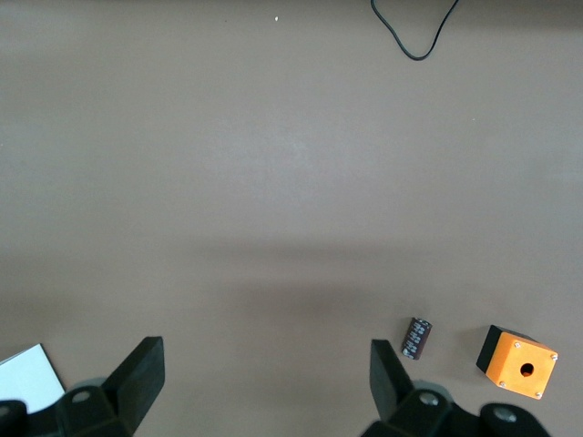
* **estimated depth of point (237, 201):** 574 mm.
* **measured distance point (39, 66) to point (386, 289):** 668 mm.
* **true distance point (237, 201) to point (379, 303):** 289 mm.
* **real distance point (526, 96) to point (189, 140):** 543 mm.
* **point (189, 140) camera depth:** 567 mm.
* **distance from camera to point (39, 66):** 559 mm.
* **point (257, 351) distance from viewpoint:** 595 mm.
